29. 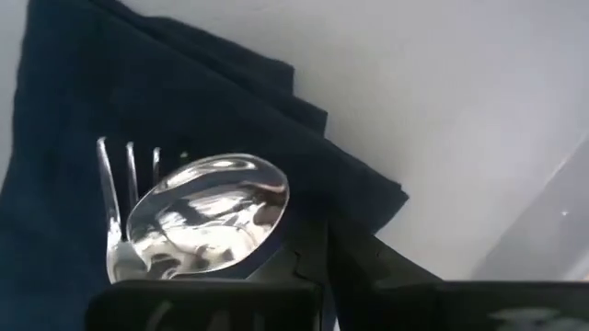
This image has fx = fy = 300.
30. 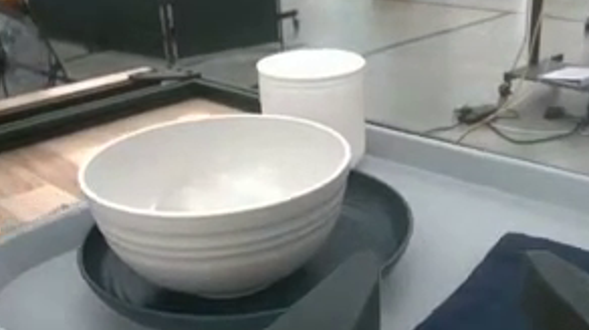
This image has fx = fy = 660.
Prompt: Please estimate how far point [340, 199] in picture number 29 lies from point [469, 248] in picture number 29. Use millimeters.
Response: 60

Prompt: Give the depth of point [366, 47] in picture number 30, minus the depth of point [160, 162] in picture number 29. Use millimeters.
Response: 4148

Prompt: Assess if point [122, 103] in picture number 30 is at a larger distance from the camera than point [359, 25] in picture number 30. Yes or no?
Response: No

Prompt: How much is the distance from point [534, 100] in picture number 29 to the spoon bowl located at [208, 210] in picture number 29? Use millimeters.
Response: 116

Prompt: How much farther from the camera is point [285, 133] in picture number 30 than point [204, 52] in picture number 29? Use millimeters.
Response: 350

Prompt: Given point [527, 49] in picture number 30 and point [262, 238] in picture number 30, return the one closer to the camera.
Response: point [262, 238] in picture number 30

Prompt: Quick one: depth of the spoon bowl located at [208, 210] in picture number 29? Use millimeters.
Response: 96

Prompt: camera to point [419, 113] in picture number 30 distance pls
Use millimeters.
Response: 3168

